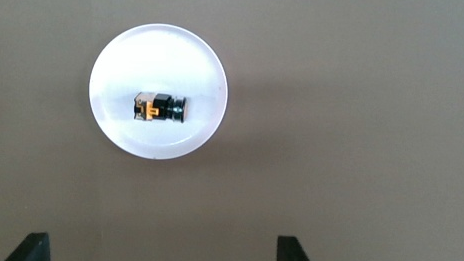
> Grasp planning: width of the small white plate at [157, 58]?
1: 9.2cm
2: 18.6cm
2
